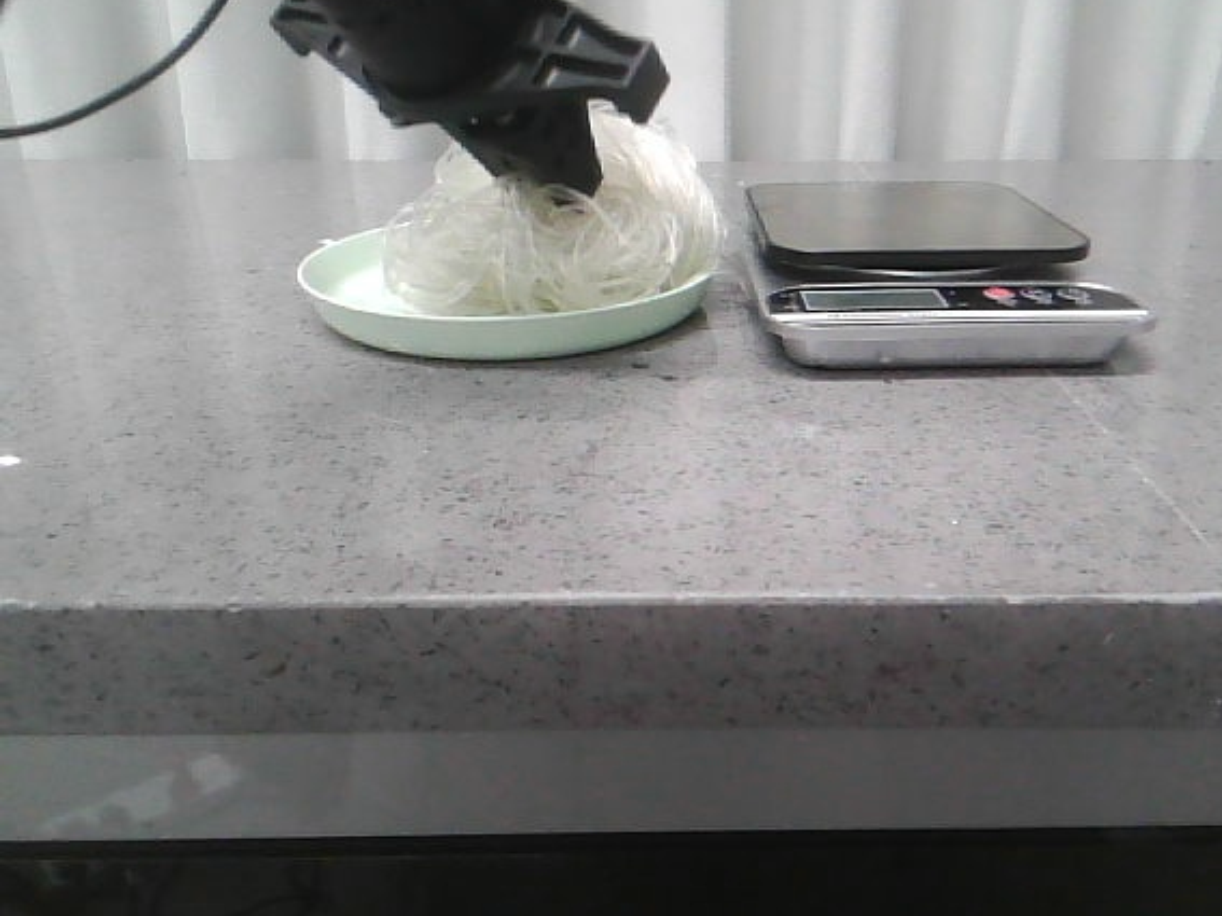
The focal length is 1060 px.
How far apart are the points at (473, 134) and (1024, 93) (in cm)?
60.0
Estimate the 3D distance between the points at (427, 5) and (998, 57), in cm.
66.9
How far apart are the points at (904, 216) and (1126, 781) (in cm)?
66.2
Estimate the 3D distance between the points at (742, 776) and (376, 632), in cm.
11.2
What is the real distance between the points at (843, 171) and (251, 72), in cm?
47.6
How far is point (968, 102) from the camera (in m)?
0.897
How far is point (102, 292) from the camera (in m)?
0.890
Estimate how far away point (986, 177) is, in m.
0.900
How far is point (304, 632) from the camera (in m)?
0.261
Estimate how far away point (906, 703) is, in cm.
27.1
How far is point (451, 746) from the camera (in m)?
0.297
